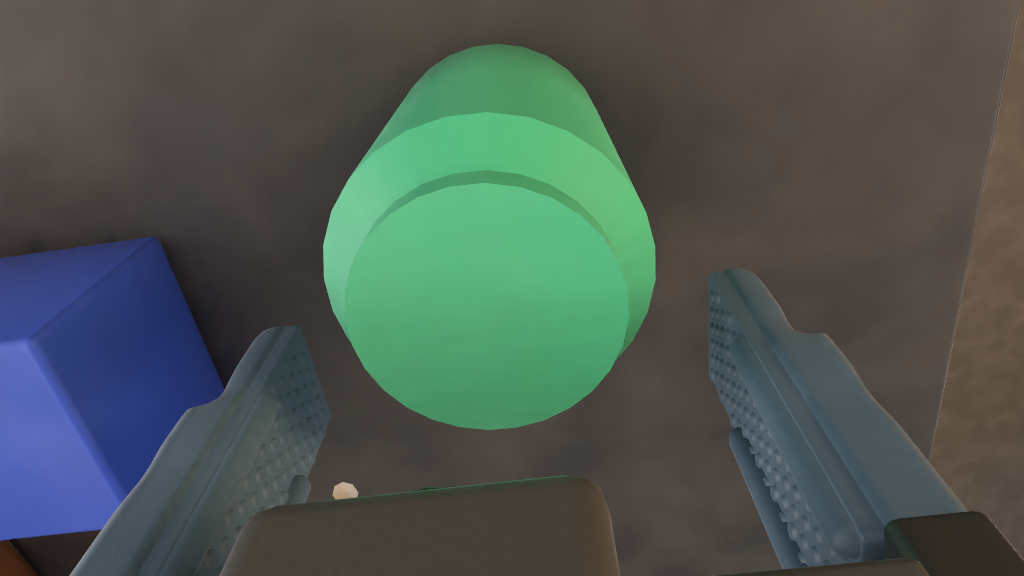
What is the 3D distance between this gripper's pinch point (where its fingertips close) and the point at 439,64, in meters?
0.075

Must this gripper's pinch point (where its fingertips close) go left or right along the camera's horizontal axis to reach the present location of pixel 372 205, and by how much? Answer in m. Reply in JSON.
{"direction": "left", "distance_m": 0.022}

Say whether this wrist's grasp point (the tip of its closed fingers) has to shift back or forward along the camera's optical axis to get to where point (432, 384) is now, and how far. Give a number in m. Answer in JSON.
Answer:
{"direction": "back", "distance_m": 0.045}

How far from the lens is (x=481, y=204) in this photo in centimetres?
9.7

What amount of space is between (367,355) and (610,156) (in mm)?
54

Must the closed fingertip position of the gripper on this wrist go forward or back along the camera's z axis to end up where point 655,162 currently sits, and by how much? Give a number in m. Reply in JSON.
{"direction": "forward", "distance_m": 0.031}

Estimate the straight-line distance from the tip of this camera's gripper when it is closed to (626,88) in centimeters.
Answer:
7.9

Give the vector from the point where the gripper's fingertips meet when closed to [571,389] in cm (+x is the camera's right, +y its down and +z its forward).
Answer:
(1.1, 0.3, -4.5)

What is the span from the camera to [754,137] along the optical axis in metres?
0.185

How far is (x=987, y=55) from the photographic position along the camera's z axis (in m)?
0.174

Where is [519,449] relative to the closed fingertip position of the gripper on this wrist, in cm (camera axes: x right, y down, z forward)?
(0.4, 4.5, 8.1)

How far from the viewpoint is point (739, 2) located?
0.552 ft

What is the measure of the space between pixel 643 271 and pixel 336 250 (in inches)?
2.10

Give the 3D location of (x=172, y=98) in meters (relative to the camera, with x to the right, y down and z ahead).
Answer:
(-0.094, -0.052, 0.180)

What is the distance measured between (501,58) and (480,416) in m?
0.085

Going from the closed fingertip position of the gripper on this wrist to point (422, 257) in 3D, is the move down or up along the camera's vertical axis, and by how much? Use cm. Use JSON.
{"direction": "up", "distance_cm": 1.9}

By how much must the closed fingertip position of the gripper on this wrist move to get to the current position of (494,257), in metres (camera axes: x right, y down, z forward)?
(-0.002, -0.019, -0.057)

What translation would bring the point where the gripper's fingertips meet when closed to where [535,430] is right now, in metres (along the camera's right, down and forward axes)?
(0.009, 0.037, 0.077)

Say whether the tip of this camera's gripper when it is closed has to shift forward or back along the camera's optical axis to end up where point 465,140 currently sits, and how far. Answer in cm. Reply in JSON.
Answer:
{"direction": "back", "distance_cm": 5.5}

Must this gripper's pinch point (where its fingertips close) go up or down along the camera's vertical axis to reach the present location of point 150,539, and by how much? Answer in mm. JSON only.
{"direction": "down", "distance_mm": 23}
